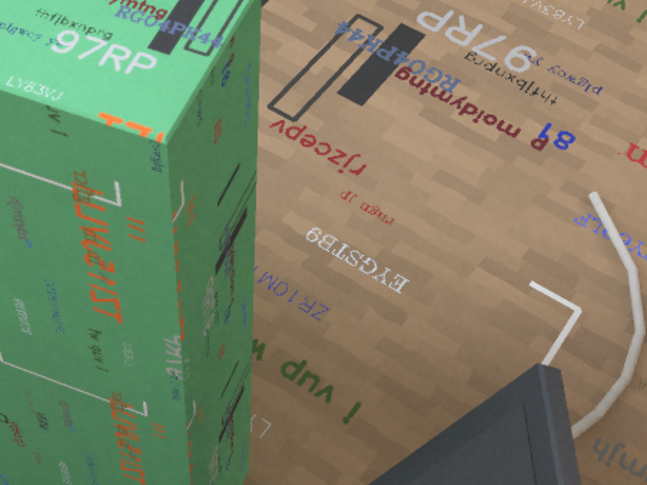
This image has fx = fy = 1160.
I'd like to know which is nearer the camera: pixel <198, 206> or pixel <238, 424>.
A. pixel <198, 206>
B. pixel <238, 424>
A.
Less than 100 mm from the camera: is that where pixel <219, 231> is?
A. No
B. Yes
A.
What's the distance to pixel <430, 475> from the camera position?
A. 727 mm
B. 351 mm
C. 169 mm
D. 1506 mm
B.
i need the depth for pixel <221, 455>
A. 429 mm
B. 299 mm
A.
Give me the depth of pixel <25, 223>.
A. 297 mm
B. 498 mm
A.
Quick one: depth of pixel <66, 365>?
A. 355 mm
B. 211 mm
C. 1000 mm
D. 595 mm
A.
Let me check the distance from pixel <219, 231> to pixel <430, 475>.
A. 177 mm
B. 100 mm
B.
